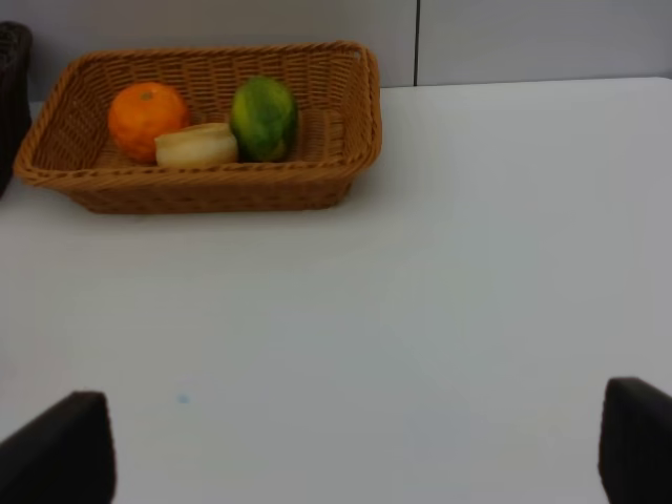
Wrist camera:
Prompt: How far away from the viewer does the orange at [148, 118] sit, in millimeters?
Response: 561 mm

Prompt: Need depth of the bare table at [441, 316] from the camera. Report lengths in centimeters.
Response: 47 cm

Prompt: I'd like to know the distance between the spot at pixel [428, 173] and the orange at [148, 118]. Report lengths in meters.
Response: 0.26 m

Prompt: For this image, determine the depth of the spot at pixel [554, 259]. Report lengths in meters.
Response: 0.50 m

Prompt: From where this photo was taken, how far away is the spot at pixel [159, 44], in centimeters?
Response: 66 cm

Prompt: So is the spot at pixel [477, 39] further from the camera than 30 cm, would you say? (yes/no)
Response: yes

